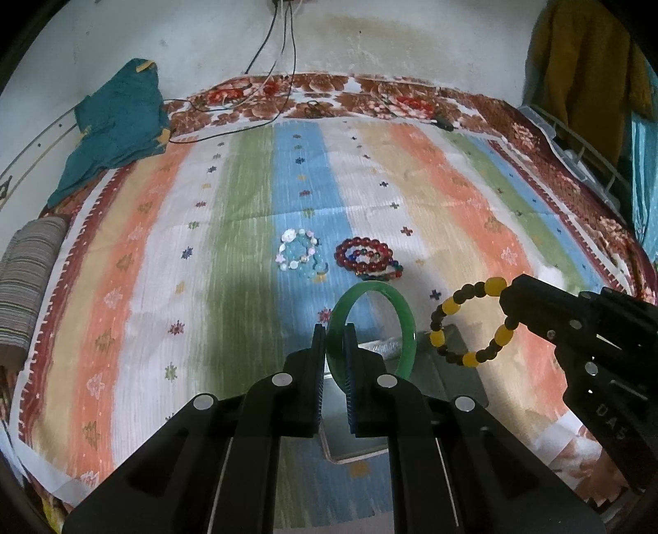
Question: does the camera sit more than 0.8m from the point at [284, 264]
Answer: No.

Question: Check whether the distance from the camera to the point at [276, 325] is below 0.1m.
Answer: No.

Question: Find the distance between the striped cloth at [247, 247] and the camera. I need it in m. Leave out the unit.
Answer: 0.345

